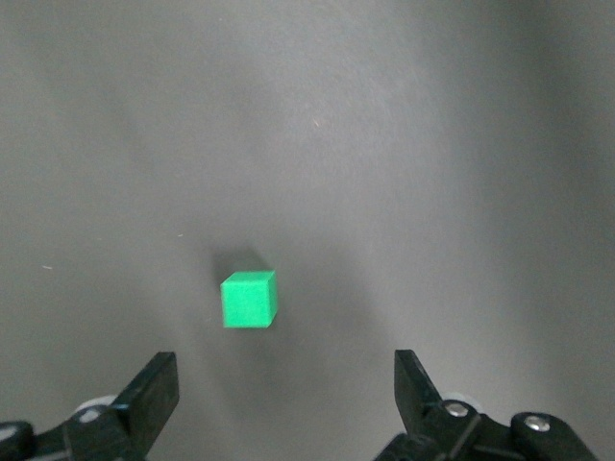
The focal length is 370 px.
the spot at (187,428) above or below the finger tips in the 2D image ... below
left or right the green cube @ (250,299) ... left
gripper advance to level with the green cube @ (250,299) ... 11.7 cm
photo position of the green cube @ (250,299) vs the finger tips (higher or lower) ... higher
